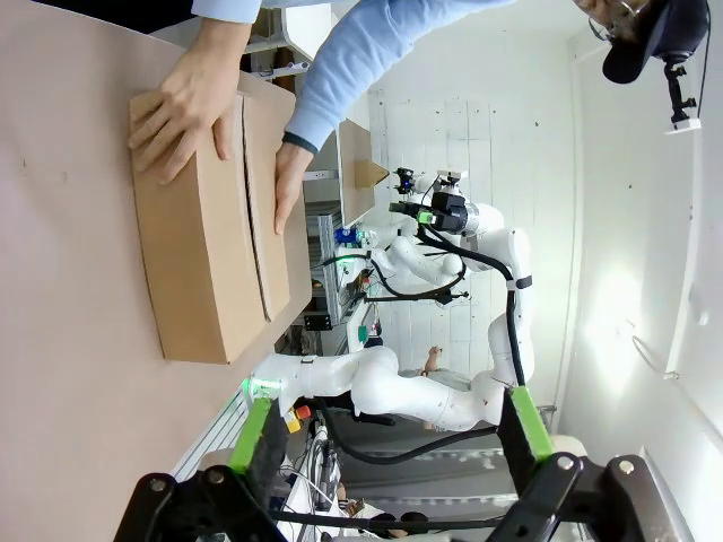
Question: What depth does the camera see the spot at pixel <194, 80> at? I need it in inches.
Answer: The distance from the camera to the spot at pixel <194, 80> is 16.1 inches.

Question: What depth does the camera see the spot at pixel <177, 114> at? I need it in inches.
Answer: The distance from the camera to the spot at pixel <177, 114> is 16.5 inches.

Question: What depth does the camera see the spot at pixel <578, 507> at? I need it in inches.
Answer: The distance from the camera to the spot at pixel <578, 507> is 3.4 inches.

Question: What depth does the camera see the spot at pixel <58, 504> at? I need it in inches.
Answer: The distance from the camera to the spot at pixel <58, 504> is 13.0 inches.

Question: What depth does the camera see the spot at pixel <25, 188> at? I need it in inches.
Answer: The distance from the camera to the spot at pixel <25, 188> is 12.5 inches.

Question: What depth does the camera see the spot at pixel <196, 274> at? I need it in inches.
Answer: The distance from the camera to the spot at pixel <196, 274> is 20.2 inches.

